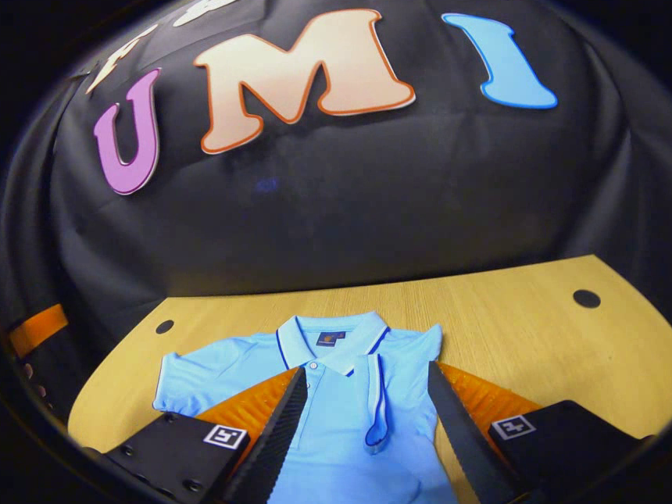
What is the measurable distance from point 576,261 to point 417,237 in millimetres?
369

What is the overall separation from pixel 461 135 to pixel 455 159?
4.8cm

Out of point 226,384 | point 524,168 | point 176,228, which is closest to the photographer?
point 226,384

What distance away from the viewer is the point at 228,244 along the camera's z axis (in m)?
0.45

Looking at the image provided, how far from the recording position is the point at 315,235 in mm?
422

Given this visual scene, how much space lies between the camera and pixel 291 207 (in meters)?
0.40

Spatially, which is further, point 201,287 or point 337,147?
point 201,287

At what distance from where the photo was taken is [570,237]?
0.37m

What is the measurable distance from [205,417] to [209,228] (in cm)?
42.6

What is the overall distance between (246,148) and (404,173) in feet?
0.84

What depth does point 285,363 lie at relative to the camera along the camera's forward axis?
0.992 feet

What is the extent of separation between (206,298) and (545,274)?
2.403 ft

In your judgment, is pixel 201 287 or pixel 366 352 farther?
pixel 201 287

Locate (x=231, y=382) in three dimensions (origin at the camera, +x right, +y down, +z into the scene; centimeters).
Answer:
(-15.2, 20.1, 28.1)

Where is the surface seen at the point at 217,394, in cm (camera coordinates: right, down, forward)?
(-17.1, 21.6, 26.2)

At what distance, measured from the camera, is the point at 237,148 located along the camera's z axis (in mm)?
355

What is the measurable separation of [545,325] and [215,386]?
1.575 feet

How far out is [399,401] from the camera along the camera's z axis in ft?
0.69

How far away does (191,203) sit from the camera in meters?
0.41

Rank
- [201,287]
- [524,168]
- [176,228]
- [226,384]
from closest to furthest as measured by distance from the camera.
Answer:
[226,384], [524,168], [176,228], [201,287]

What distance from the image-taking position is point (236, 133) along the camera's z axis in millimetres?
340

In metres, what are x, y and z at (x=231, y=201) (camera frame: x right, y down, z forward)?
(-0.184, -0.101, 0.402)

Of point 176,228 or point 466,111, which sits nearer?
point 466,111
